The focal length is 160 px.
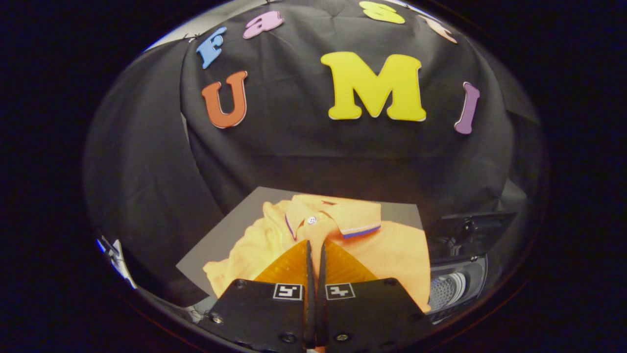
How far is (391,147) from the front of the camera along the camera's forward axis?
1.805 feet

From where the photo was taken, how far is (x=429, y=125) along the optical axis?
460 millimetres

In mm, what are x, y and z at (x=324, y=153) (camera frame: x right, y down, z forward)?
(24, -112, 617)

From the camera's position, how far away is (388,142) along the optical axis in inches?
21.30

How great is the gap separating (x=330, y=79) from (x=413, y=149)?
17.08 inches

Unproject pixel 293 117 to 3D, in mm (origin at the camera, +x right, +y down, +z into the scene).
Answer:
(-93, -263, 549)

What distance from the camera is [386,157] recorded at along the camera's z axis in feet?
1.895

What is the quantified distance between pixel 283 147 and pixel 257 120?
0.175 metres

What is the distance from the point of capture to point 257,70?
0.446 meters

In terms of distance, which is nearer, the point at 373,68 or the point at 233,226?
the point at 233,226

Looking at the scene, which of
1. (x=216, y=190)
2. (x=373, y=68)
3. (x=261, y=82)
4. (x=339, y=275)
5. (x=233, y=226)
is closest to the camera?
(x=339, y=275)

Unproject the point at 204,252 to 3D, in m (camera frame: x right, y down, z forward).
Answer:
(-0.205, 0.154, 0.197)

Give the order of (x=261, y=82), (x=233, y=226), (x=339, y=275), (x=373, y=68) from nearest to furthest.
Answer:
(x=339, y=275) → (x=233, y=226) → (x=373, y=68) → (x=261, y=82)

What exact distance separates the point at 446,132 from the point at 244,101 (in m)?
0.855

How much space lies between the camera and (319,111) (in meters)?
0.520

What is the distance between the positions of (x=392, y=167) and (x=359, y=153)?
0.525 feet

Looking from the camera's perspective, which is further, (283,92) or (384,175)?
(384,175)

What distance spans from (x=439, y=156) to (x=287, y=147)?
65.8 cm

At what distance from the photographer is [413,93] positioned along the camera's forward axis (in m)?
0.396

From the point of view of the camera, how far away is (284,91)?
1.616 feet

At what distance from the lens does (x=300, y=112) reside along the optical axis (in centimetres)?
53.4

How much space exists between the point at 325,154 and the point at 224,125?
50.4 cm

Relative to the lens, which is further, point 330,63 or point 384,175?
point 384,175
